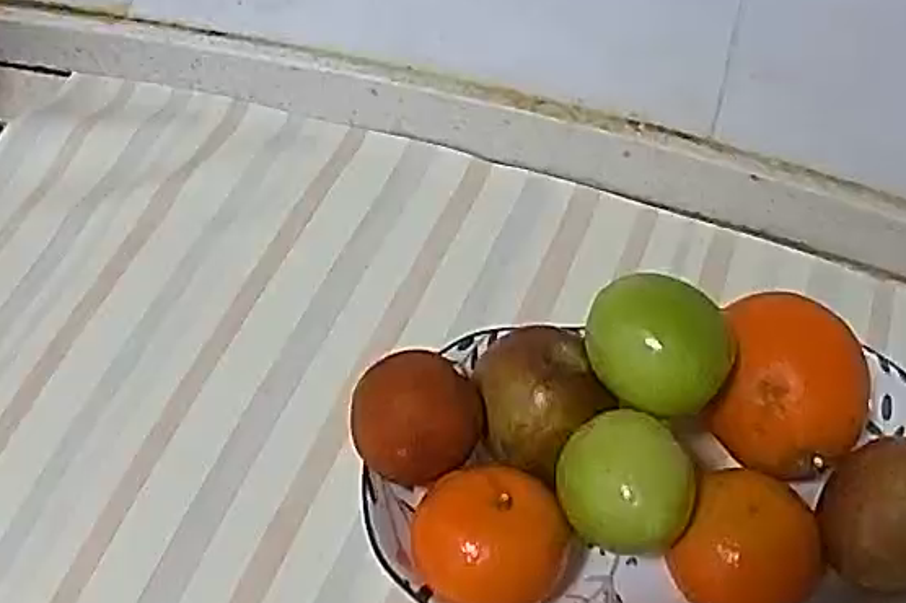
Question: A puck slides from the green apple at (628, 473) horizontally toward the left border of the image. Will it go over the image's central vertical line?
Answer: yes

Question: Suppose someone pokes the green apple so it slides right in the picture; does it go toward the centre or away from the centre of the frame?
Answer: away from the centre

